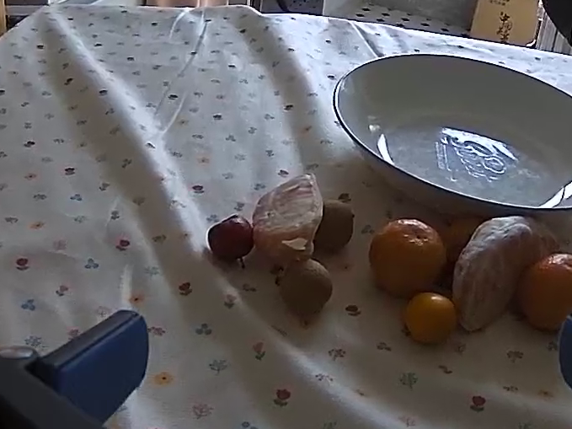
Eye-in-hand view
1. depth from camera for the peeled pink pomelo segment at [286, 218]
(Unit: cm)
30.6
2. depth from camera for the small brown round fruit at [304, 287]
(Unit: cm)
28.6
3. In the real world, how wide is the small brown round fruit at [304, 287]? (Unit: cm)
2.5
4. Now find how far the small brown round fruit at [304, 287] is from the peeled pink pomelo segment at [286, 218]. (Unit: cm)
3.8
